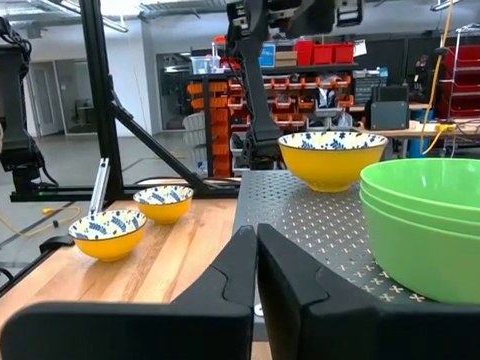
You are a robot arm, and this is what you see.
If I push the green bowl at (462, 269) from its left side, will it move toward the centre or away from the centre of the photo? away from the centre
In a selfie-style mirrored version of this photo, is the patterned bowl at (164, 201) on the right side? yes
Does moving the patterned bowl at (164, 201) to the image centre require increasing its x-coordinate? yes
